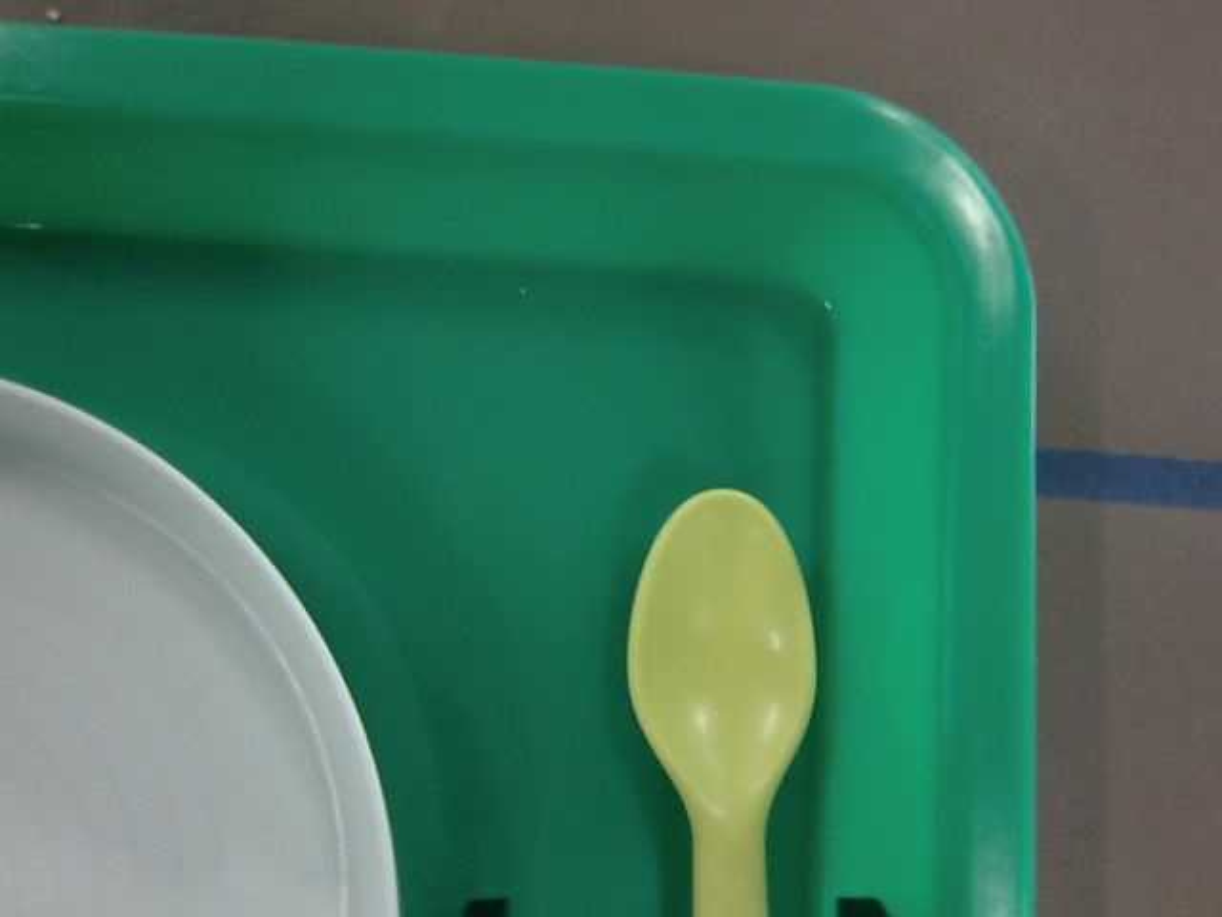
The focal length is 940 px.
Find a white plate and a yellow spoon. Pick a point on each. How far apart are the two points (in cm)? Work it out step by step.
White plate: at (188, 774), depth: about 16.7 cm
Yellow spoon: at (718, 631), depth: about 17.0 cm
Gap in the image plane: about 9.9 cm
Depth gap = 17.0 - 16.7 = 0.3 cm
Total distance = sqrt(gap in the image plane^2 + depth gap^2) = sqrt(9.9^2 + 0.3^2) = 9.9 cm
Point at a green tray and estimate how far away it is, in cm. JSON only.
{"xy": [451, 314], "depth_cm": 18.5}
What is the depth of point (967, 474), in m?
0.154
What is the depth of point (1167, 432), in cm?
19.5
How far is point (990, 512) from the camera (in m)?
0.154
